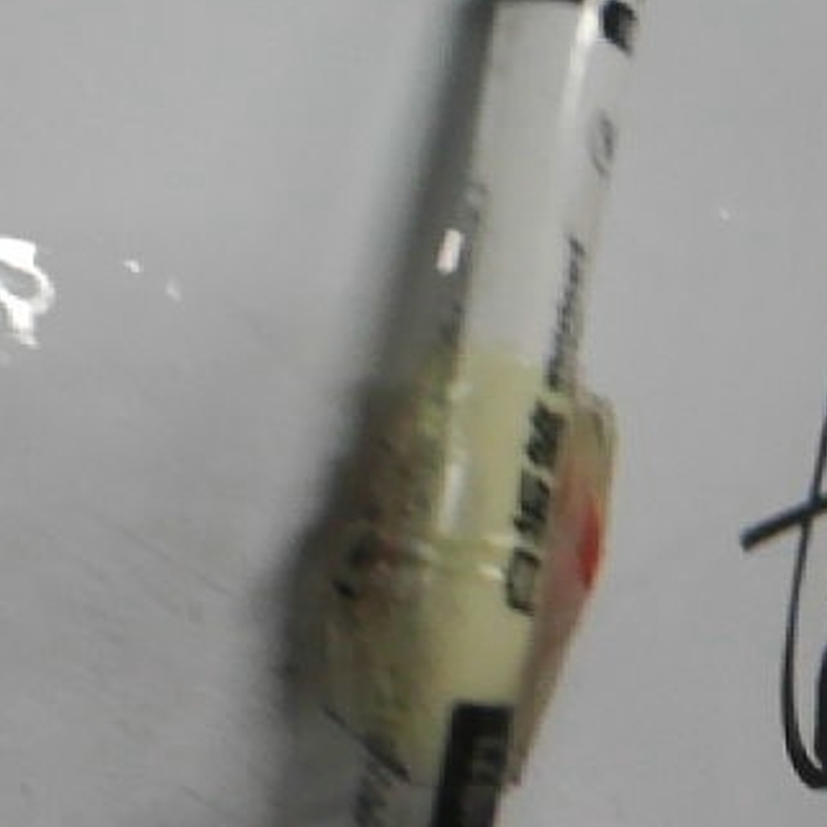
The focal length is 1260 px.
### Is the marker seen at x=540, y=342 still farther away than 6 centimeters along the line the tool tip is pointing? (Y/N)
N

### The marker, left of the hand or right of it?
right

